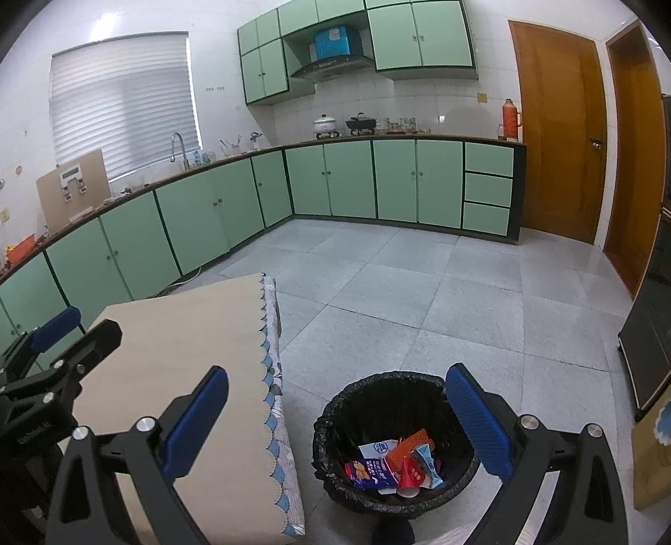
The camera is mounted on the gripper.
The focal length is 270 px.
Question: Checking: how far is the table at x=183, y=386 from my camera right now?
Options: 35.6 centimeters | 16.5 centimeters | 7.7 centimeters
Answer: 35.6 centimeters

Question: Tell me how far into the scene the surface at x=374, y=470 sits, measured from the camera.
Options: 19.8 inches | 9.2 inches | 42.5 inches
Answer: 19.8 inches

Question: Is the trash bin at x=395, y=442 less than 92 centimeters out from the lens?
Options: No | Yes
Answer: Yes

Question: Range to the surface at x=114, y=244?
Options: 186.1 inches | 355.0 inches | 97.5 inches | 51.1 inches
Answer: 51.1 inches

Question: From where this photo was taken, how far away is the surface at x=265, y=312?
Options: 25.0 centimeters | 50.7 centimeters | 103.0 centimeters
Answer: 50.7 centimeters

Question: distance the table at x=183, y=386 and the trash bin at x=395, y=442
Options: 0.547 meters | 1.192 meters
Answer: 0.547 meters

